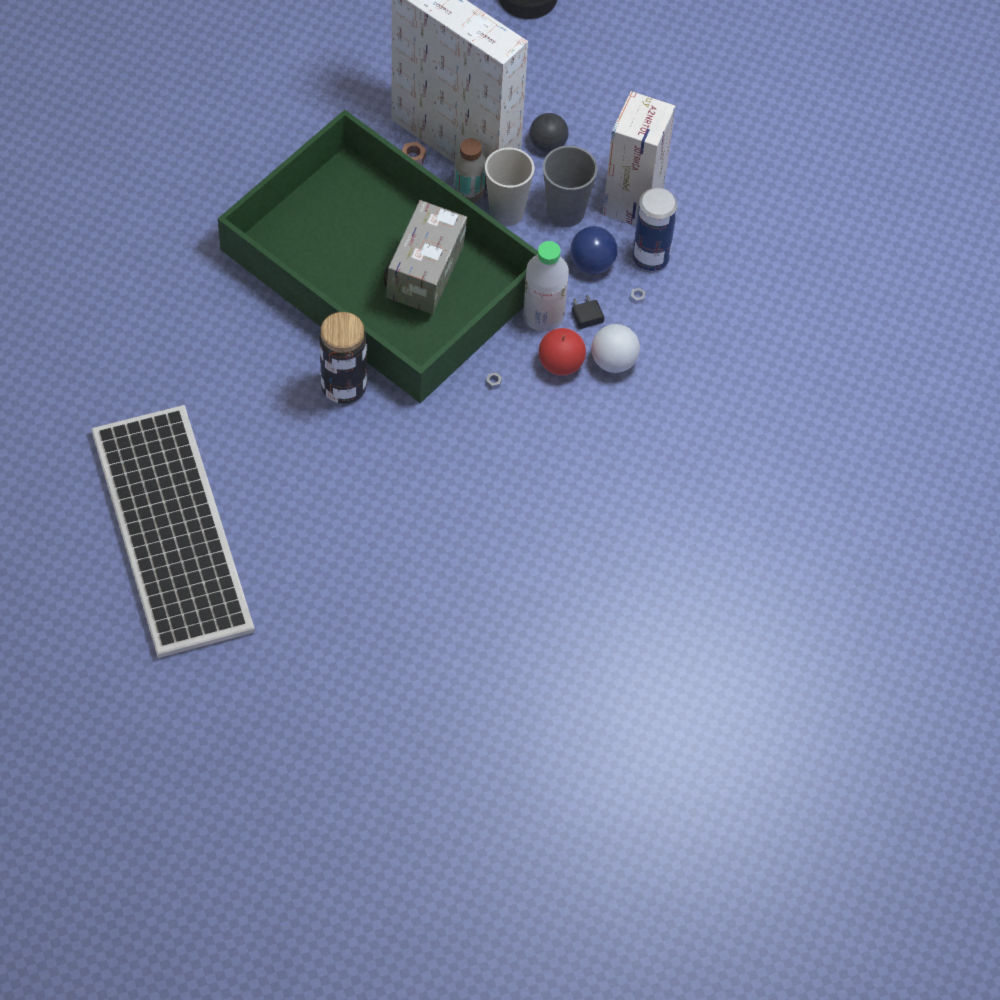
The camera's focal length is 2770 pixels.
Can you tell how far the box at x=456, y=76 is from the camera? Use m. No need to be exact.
3.8 m
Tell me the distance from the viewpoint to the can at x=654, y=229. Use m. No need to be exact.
3.8 m
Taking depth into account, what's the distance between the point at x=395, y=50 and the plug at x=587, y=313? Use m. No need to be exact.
0.5 m
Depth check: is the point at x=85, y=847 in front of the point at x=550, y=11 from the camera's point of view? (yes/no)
yes
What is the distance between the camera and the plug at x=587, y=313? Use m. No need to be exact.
3.9 m
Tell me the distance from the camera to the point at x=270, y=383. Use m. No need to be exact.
3.8 m
